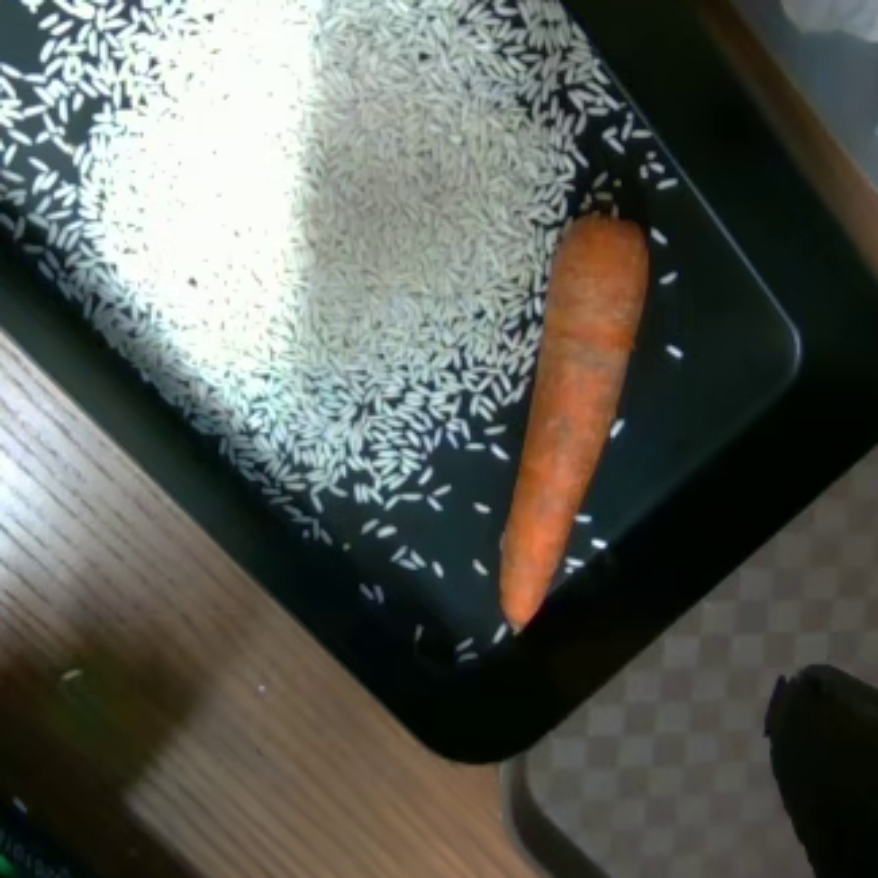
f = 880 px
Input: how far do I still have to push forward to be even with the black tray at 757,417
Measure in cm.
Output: 19 centimeters
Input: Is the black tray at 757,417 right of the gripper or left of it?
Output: right
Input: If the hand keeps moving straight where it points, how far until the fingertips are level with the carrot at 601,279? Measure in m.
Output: 0.17 meters
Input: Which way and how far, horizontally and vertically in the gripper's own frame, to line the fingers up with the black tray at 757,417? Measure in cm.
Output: right 13 centimeters, then down 6 centimeters
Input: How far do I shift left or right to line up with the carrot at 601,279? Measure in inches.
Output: right 3 inches
